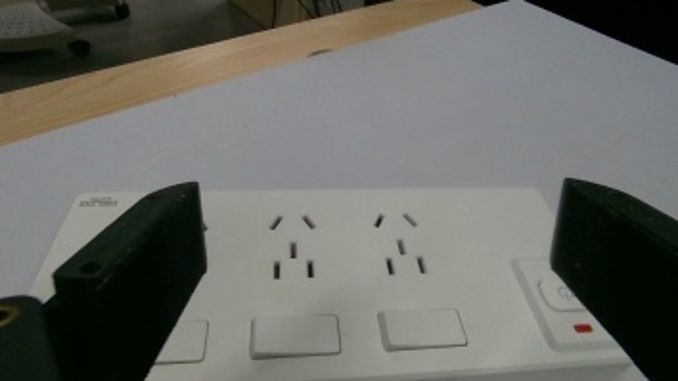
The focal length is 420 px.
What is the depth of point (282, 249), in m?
0.163
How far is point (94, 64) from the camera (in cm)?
146.1
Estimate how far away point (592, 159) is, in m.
0.261
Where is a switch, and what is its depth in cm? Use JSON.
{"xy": [303, 334], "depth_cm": 13.8}
